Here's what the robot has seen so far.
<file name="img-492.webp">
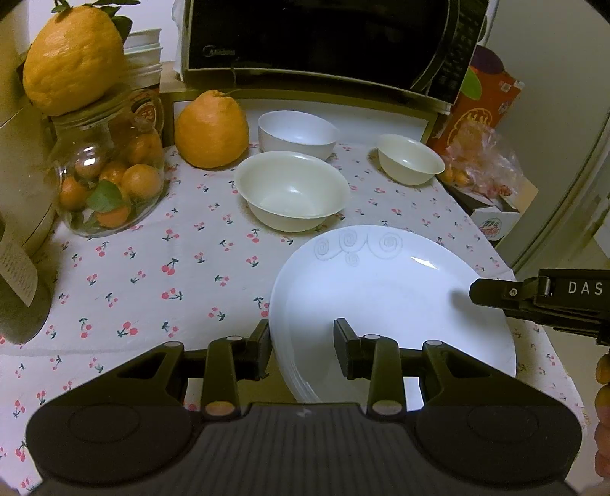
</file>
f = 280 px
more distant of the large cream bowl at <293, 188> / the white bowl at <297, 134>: the white bowl
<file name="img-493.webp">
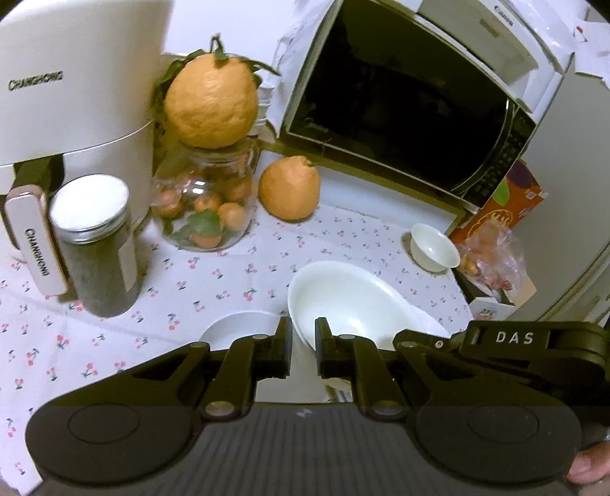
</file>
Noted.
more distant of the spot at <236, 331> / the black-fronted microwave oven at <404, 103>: the black-fronted microwave oven at <404, 103>
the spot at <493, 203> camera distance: 65 cm
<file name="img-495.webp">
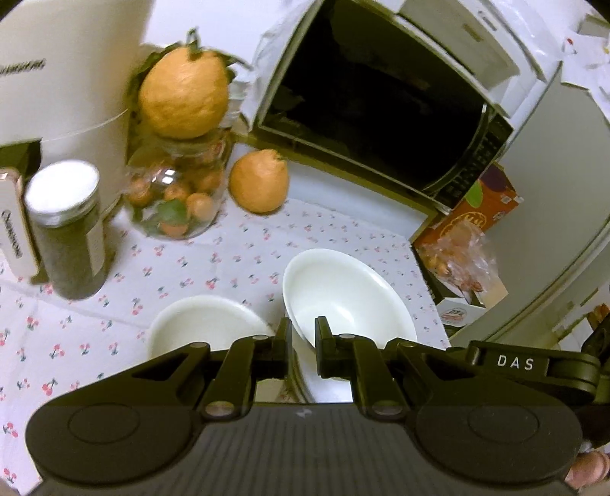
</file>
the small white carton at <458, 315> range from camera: 77 cm
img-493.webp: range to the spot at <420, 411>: 5 cm
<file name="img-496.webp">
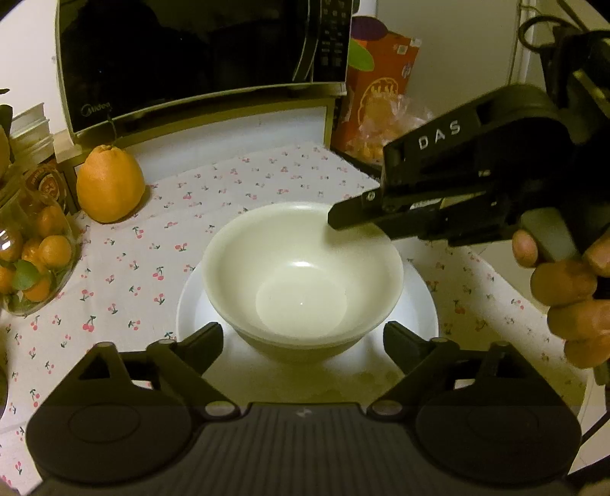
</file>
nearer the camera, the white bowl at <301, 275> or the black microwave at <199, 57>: the white bowl
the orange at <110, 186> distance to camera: 27 cm
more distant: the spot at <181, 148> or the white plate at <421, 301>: the spot at <181, 148>
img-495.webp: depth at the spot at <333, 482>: 4 cm
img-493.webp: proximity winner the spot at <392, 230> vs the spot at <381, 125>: the spot at <381, 125>
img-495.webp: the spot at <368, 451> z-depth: 4 cm
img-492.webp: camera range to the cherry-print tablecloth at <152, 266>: 22 cm
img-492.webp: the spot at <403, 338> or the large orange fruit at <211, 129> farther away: the large orange fruit at <211, 129>
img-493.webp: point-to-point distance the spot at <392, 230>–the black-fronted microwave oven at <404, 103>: 26 cm
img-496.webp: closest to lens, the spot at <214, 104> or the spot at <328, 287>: the spot at <328, 287>
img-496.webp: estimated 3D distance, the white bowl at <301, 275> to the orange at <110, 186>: 25 cm
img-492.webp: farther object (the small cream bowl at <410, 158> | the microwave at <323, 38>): the small cream bowl
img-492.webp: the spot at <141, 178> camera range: 24 cm
